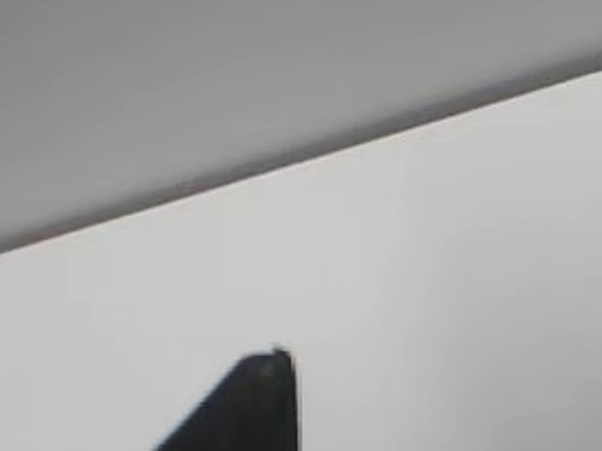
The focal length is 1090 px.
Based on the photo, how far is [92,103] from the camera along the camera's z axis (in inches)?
12.00

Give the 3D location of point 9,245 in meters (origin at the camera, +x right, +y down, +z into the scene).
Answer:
(-0.091, 0.006, 0.363)

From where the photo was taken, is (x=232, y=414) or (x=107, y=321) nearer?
(x=232, y=414)

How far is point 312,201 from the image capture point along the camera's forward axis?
0.350m

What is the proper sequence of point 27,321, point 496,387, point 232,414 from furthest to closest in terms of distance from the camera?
point 27,321 → point 496,387 → point 232,414

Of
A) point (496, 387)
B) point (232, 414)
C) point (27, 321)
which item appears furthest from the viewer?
point (27, 321)

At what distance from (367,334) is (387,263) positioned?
2.3 cm

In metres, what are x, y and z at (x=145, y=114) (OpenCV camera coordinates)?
(-0.044, -0.032, 0.317)

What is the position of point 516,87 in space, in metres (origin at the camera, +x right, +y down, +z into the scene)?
(0.072, -0.046, 0.359)

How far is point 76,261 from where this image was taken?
35.5cm

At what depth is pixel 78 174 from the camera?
336mm

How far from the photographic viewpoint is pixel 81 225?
365 mm

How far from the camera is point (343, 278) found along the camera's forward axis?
339 millimetres

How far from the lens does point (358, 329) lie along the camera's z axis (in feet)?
1.089

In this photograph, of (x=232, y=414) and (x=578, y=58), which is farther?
(x=578, y=58)

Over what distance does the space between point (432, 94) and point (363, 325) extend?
0.253 ft

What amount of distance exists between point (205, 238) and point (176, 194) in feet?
0.069

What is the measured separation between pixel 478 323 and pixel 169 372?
93 mm

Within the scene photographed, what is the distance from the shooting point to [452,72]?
1.115 feet

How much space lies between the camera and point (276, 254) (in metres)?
0.345

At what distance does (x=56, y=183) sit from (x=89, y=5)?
0.083m

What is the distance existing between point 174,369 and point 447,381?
0.266 ft
